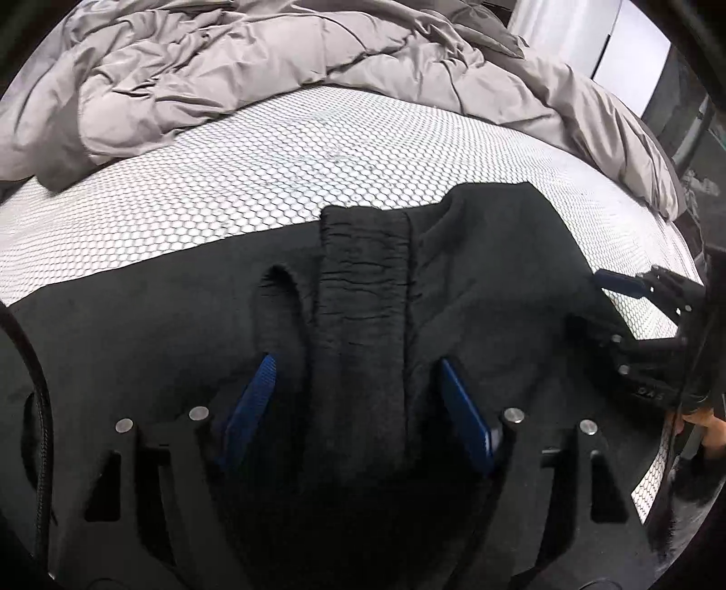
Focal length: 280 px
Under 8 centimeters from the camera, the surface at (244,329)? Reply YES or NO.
NO
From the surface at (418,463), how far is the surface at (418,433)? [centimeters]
1.5
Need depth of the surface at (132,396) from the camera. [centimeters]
11.2
